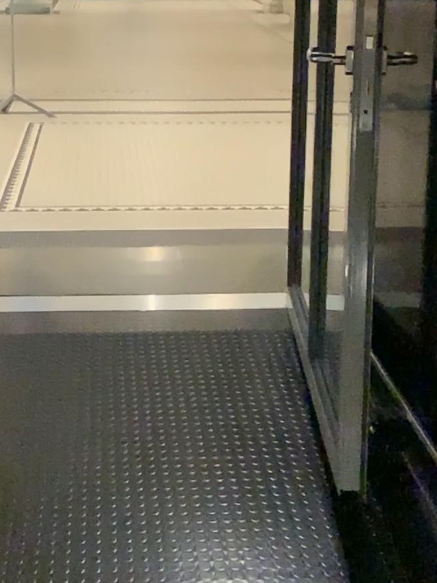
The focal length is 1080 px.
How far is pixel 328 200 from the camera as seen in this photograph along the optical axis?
10.3 ft

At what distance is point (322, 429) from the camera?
2899 millimetres

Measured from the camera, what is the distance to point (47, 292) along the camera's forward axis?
4.09 meters

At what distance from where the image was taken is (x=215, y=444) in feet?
10.0

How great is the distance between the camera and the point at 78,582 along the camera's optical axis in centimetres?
248

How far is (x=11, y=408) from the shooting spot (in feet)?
10.5

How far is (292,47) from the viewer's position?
3049mm

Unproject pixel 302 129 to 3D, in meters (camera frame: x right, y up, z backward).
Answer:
(0.24, 0.47, -3.10)

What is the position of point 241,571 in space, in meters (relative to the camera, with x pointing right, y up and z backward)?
(0.05, -0.62, -2.53)

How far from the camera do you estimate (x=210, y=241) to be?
183 inches

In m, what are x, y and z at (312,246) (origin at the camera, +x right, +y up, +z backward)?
(0.28, 0.13, -3.23)

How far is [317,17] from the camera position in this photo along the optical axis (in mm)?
2971
